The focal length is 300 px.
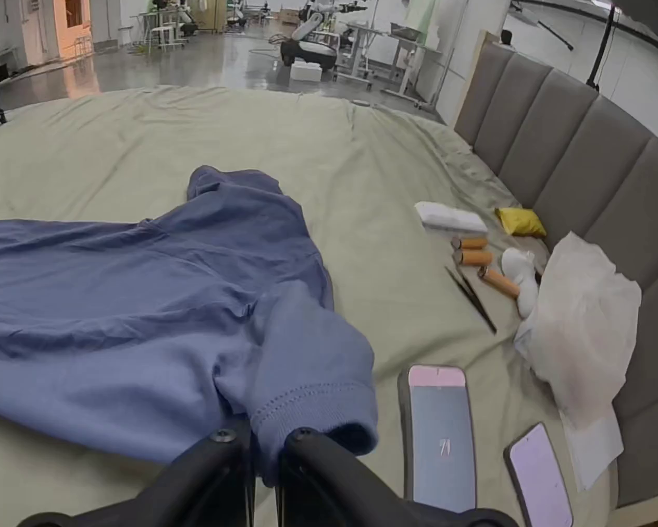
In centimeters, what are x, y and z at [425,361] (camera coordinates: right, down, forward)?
(10.8, 10.3, 30.3)

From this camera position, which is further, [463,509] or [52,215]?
[52,215]

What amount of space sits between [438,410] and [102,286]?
0.37 m

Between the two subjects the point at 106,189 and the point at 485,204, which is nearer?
the point at 106,189

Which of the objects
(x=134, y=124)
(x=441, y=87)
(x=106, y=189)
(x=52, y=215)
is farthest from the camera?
(x=441, y=87)

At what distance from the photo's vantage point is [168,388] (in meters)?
0.16

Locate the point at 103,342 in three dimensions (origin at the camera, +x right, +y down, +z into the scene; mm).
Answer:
(-184, 64, 189)

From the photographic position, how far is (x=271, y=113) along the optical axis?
67.3 cm

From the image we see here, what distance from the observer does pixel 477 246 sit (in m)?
0.46

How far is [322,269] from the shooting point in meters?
0.33

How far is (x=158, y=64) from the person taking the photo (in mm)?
3036

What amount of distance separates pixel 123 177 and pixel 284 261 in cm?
32.4

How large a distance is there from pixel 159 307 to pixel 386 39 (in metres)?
5.16

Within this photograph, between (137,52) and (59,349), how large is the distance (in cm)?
597.8

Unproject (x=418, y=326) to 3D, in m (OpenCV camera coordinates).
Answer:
(0.105, 0.070, 0.333)

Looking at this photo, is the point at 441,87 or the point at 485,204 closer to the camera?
the point at 485,204

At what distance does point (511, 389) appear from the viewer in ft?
1.01

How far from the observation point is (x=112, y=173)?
1.291 ft

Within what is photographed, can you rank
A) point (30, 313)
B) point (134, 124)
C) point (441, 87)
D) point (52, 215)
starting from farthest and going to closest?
1. point (441, 87)
2. point (134, 124)
3. point (52, 215)
4. point (30, 313)

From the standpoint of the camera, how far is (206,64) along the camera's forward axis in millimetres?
3110

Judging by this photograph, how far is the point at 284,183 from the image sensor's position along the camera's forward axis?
45.9 centimetres

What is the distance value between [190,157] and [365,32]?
12.675 feet

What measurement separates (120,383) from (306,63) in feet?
11.46
